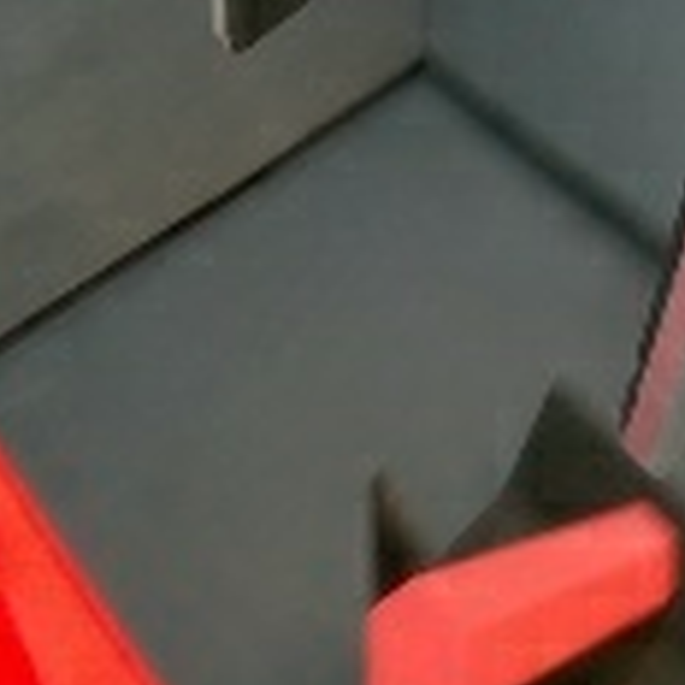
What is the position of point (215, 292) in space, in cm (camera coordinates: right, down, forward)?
(-6.3, -1.9, 47.0)

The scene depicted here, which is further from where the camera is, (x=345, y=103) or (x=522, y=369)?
(x=345, y=103)

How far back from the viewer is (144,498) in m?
0.401

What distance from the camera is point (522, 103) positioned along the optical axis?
20.67 inches

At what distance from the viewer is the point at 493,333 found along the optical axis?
448 millimetres

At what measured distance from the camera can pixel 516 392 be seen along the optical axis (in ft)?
1.401

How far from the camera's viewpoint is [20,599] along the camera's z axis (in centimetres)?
31.7

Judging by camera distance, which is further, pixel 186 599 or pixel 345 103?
pixel 345 103

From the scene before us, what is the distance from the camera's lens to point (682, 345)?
113 millimetres

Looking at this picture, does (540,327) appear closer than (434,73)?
Yes

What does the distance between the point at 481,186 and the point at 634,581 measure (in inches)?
9.23

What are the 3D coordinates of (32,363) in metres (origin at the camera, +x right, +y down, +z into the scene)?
(-0.147, 0.008, 0.447)

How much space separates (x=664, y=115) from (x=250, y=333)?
0.229 meters

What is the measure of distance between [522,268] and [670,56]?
0.377 feet

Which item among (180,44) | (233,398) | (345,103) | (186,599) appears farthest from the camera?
(345,103)

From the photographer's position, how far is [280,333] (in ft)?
1.485

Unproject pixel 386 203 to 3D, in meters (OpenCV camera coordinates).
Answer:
(0.024, -0.056, 0.504)

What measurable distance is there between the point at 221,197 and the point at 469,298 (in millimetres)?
142

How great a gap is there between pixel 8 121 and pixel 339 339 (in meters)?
0.178

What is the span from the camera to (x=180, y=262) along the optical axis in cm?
48.2

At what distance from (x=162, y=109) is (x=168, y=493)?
0.540ft

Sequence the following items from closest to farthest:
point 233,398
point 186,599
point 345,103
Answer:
point 186,599 < point 233,398 < point 345,103

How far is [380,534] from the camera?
0.316 metres
